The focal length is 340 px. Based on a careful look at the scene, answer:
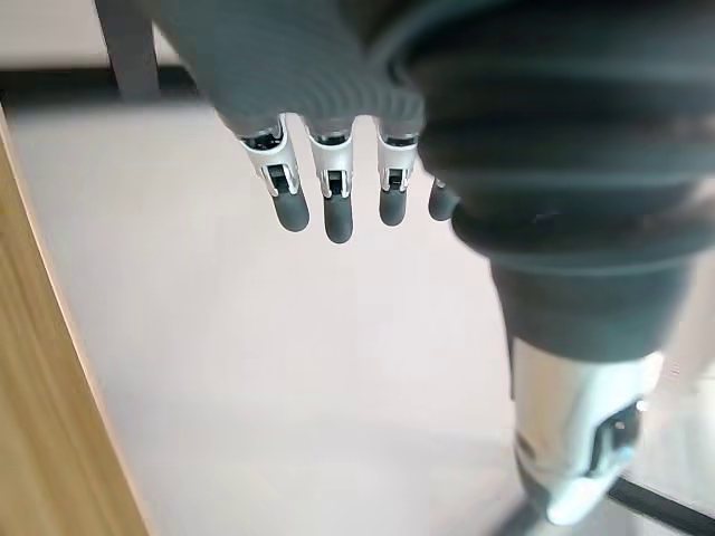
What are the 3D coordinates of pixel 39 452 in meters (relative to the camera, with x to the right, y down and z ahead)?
(-0.161, 0.086, 0.162)

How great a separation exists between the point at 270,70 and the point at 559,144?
0.176 ft

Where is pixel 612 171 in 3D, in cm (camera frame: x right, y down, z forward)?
(3.2, -1.4, 4.4)

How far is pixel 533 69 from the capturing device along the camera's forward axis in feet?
0.137

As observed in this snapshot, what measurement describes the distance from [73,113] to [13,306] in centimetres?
12.7

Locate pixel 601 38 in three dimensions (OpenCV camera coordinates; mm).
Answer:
(26, -27, 37)

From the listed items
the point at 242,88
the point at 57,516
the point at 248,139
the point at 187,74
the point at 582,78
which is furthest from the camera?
the point at 187,74

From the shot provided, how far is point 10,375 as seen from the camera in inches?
6.22

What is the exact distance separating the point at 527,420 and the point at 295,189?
117mm

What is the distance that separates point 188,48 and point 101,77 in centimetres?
20.8

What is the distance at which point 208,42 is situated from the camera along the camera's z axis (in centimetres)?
6.1

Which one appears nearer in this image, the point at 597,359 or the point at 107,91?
the point at 597,359

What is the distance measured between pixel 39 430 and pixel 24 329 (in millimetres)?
50

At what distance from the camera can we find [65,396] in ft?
0.554

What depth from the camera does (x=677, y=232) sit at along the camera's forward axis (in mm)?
45

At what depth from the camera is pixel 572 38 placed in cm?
3.8

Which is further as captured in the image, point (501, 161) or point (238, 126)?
point (238, 126)

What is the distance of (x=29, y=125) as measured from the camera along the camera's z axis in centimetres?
19.8

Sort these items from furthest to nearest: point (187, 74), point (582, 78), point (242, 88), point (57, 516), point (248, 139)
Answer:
1. point (187, 74)
2. point (57, 516)
3. point (248, 139)
4. point (242, 88)
5. point (582, 78)

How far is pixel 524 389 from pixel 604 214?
39 millimetres

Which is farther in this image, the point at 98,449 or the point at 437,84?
the point at 98,449

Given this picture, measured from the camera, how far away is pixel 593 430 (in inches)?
2.55

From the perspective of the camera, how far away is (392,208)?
167mm
